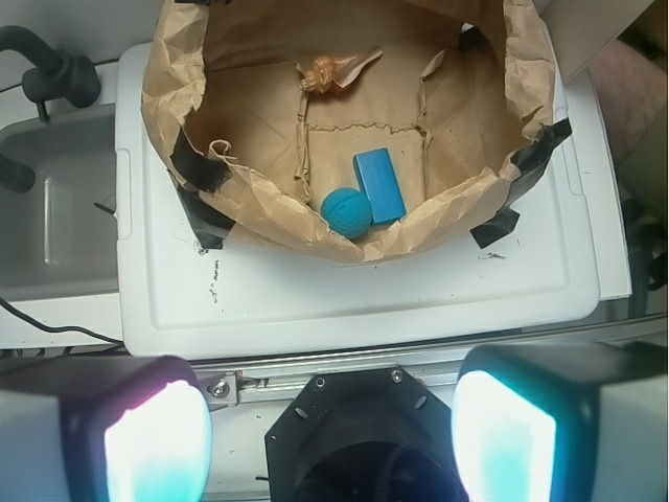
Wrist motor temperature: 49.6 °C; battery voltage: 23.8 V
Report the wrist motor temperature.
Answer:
49.6 °C
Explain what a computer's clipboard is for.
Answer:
It temporarily holds copied or cut content so that it can be pasted elsewhere.
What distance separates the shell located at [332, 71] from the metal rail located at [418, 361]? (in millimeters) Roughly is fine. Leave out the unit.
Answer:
249
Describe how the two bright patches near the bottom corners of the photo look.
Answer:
They are glowing and overexposed, nearly white with tints of cyan and, on the left, pink.
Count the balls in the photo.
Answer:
There is one ball.
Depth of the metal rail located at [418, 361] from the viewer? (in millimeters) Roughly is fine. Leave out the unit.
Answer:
282
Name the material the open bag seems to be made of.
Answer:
Brown paper
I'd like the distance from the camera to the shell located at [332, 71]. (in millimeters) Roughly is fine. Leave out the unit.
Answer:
281
